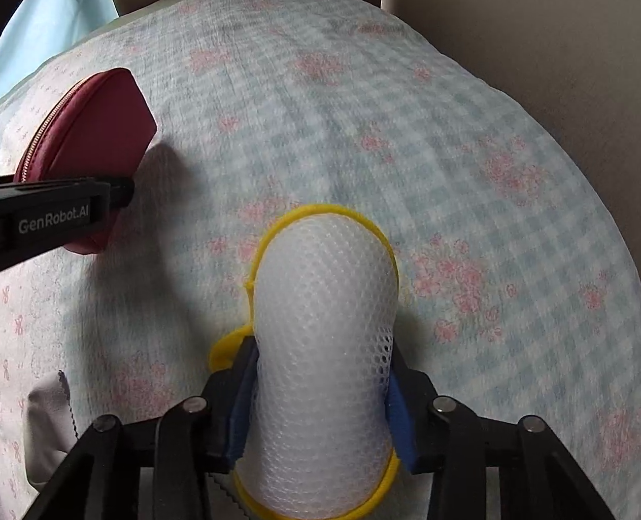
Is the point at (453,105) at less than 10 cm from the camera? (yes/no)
No.
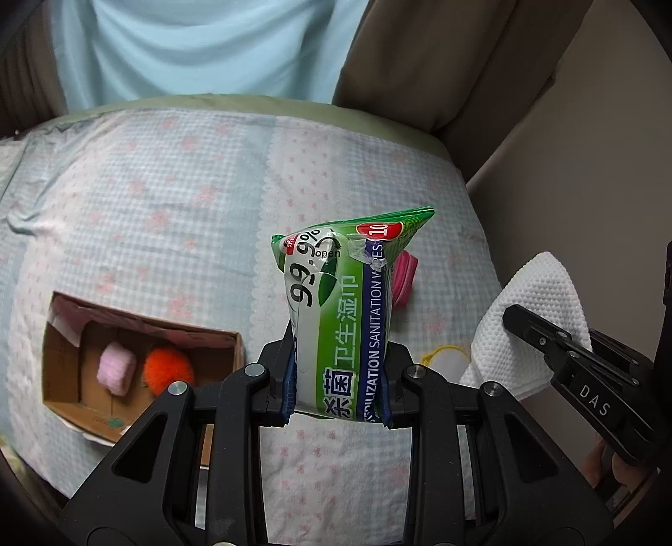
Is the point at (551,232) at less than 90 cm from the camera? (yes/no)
Yes.
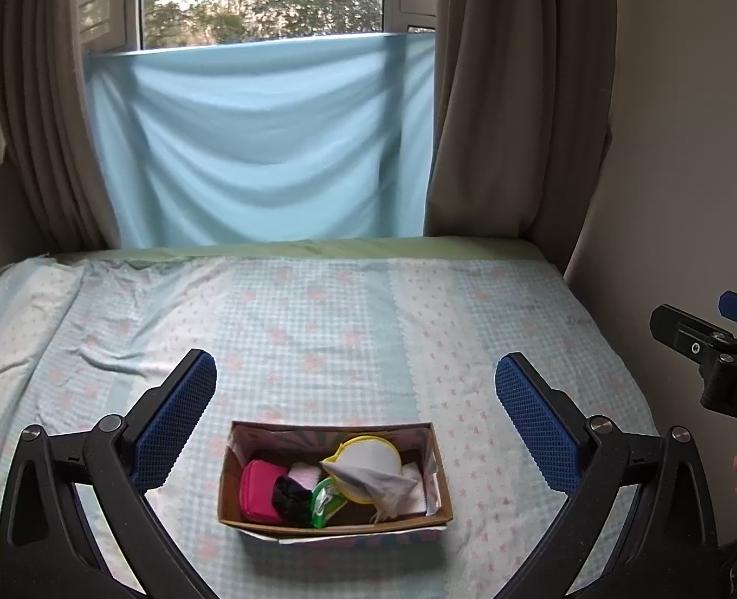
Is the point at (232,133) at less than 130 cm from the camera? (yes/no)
Yes.
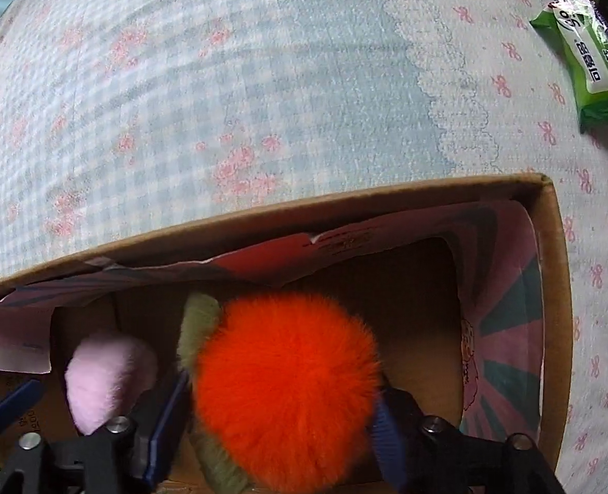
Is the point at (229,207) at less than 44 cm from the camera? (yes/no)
Yes.
